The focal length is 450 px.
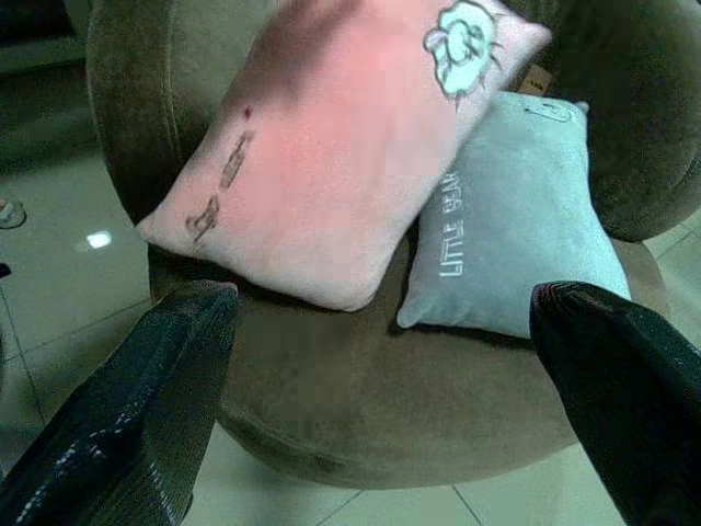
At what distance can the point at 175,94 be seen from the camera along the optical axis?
465mm

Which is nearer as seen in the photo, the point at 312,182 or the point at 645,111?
the point at 312,182

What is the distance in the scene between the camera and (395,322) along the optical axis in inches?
20.37

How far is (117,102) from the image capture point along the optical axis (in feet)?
1.544

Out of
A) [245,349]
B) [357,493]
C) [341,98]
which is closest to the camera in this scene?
[341,98]

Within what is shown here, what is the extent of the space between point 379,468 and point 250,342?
193mm

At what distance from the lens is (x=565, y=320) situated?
0.089 m

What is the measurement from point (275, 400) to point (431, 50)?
1.257 feet

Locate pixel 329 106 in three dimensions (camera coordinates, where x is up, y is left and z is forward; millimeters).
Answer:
(138, 16, 406)

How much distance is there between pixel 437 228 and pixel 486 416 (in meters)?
0.209

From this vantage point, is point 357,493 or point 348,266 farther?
point 357,493

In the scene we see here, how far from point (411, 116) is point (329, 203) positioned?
0.366ft

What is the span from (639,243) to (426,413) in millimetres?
484

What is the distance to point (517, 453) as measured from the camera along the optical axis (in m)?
0.478

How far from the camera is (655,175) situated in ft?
2.082

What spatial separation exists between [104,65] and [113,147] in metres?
0.085

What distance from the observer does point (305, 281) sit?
1.513 ft

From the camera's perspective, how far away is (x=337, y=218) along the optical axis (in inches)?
17.08

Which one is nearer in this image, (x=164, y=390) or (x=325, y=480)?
(x=164, y=390)

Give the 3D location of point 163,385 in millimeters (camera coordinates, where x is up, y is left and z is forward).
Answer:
(-18, 27, 65)

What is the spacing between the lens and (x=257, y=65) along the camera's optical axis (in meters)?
0.416

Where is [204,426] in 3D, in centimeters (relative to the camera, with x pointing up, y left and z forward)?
(-3.0, 2.6, 8.0)

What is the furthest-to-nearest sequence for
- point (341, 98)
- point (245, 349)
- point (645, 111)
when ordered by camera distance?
point (645, 111) → point (245, 349) → point (341, 98)
